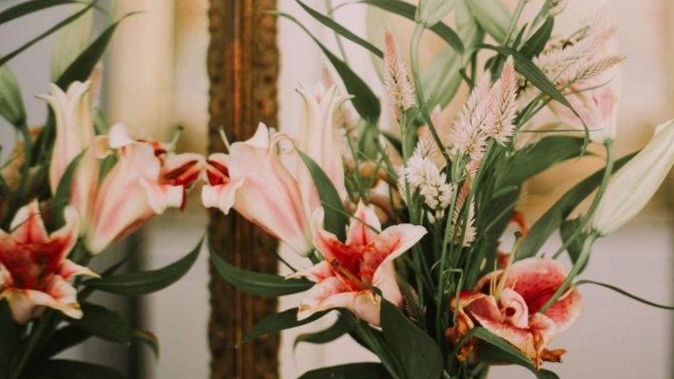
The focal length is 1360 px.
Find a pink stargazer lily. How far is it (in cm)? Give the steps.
Position in the image: (357, 266)
Opposite edges: (301, 319), (416, 224)
Size in the image = sqrt((416 - 301)^2 + (319 - 224)^2) = 149 px
True size: about 11.6 cm
Depth = focal length * true size / size in the image = 1360 * 11.6 / 149 = 105.9 cm
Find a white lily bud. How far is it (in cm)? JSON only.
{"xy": [640, 178], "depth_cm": 111.4}
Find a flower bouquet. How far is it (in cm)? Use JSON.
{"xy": [440, 181], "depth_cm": 105.5}
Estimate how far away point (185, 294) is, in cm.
135.4
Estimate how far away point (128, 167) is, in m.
1.16
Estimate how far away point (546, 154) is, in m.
1.18
